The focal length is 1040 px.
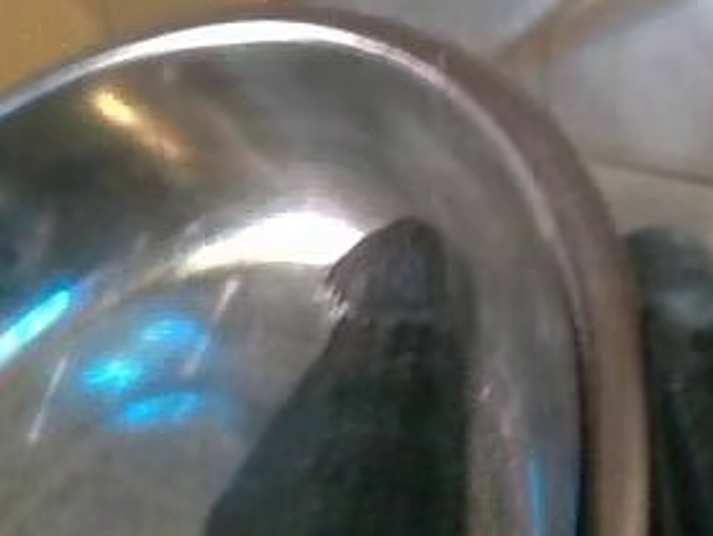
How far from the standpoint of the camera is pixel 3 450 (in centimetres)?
16.8

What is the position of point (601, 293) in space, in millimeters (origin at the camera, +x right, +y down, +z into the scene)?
(20, 2, 83)

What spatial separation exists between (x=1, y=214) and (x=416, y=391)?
120 millimetres

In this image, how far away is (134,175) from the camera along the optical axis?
167 mm

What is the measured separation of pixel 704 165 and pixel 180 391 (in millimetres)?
265

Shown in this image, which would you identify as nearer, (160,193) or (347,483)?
(347,483)

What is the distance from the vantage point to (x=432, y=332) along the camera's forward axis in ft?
0.249

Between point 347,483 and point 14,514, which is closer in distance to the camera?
point 347,483

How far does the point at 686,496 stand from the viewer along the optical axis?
0.215 feet

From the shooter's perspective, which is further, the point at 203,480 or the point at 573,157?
the point at 203,480

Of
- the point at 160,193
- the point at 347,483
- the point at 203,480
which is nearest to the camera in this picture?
the point at 347,483

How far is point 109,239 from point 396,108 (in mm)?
66

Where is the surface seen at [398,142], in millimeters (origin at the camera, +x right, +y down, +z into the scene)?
(5, -16, 129)

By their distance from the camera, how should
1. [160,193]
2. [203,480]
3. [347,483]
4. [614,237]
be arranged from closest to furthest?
[347,483] < [614,237] < [203,480] < [160,193]

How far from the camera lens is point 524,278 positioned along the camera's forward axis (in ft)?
0.316

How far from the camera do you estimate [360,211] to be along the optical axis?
0.478 feet

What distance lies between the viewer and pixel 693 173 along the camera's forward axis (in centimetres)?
37.2

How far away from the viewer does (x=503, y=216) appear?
102 millimetres

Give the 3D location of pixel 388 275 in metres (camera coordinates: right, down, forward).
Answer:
(0.003, 0.001, 0.087)

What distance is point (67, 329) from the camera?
175 mm

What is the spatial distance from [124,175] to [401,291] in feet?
0.313

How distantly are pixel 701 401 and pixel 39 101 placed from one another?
123mm

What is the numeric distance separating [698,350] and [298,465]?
29 millimetres
